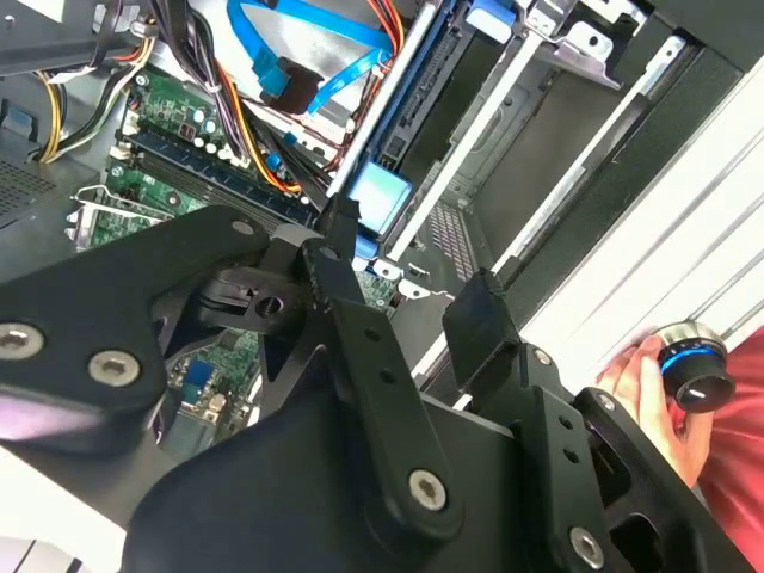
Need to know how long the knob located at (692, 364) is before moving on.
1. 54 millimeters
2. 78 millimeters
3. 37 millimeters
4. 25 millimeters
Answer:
2
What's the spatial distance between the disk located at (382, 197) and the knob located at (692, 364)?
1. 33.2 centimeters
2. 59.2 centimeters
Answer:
1
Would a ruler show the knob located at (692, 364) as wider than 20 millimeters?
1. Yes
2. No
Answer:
1
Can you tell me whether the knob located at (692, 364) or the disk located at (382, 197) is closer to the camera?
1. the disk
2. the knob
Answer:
1
